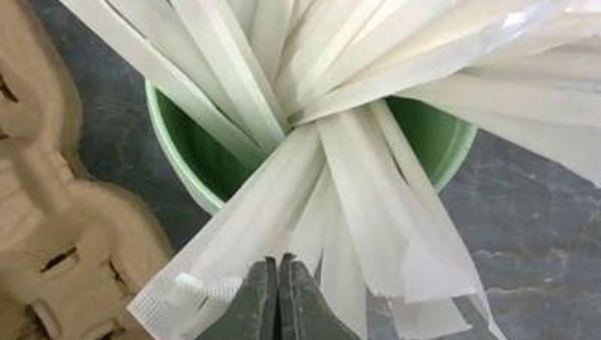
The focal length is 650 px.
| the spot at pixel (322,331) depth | 0.099 m. |
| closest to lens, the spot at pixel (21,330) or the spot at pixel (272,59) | The spot at pixel (272,59). |
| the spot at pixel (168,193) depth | 0.346 m. |
